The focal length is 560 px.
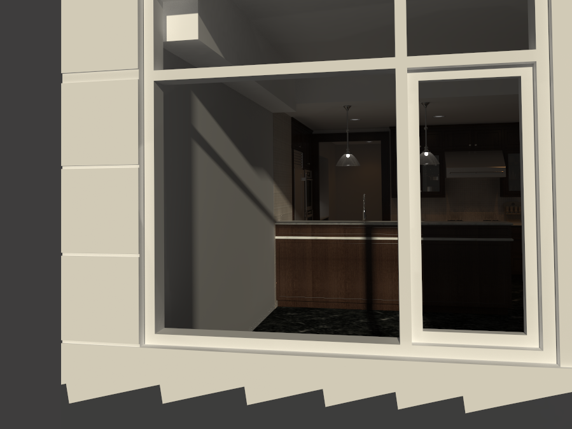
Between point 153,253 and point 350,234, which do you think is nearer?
point 153,253

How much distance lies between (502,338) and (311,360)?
1.05 meters

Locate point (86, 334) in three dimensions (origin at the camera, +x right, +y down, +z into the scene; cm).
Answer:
(-121, 73, 344)

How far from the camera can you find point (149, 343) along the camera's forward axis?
3447 mm

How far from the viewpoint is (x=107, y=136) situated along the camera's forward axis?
132 inches

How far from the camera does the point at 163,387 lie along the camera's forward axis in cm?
336

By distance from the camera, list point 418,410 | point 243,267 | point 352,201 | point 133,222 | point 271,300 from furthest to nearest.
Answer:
point 352,201 > point 271,300 > point 243,267 > point 133,222 > point 418,410

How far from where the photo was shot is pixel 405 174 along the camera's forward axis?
314 centimetres

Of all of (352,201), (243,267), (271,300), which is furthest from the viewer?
(352,201)

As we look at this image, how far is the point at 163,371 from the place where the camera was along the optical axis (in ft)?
11.0

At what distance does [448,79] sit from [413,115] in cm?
27

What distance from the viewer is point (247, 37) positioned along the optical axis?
15.5 ft

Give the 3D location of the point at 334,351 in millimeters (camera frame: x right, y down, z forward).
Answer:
(272, 772, 3253)

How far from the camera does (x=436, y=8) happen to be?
457cm

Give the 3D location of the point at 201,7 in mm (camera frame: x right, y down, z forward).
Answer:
(-556, -1356, 3594)

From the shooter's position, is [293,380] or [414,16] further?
[414,16]

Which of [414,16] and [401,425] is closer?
[401,425]

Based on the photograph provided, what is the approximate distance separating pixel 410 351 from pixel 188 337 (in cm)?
129

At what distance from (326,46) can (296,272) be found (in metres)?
2.89

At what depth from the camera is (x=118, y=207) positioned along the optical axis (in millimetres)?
3367

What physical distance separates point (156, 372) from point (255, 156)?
3.29 m

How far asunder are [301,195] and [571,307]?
20.8 feet

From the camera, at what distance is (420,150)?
9764 mm
